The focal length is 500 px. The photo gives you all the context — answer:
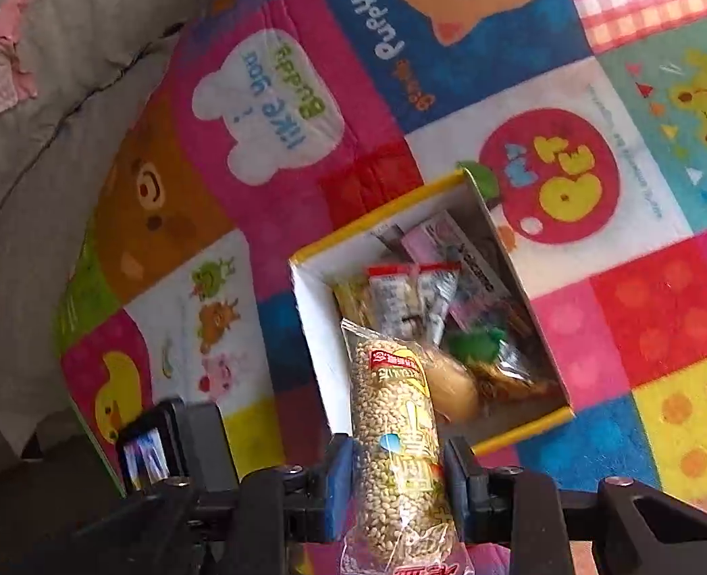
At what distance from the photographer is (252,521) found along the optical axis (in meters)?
0.07

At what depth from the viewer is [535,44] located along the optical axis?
41.1 cm

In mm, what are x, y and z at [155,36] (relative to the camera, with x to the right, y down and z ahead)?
(-433, -546, 927)

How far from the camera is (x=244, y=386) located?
47.6 centimetres

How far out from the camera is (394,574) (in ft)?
0.34

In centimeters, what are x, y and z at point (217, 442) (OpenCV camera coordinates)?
(-7.7, 8.4, 26.1)

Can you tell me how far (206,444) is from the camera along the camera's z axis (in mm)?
257

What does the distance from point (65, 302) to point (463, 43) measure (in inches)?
23.46

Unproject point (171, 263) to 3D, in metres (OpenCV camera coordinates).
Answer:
(-0.211, -0.030, 0.555)

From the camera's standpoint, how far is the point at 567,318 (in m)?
0.36

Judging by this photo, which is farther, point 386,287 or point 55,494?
point 55,494

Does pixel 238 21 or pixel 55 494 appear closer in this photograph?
pixel 238 21

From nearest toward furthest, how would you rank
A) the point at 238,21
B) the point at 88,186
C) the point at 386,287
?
the point at 386,287 < the point at 238,21 < the point at 88,186

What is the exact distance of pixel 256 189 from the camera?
509 mm

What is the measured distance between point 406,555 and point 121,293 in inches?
22.18

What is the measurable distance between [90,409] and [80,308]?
14.2cm

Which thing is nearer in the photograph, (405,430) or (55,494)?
(405,430)

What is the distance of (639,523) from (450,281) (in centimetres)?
30.3

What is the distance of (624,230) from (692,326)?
9.6 cm

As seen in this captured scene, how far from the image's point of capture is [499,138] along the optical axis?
1.433 feet

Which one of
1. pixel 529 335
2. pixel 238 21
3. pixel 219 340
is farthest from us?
pixel 219 340

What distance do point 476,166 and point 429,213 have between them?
0.291ft

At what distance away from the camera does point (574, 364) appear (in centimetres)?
34.7
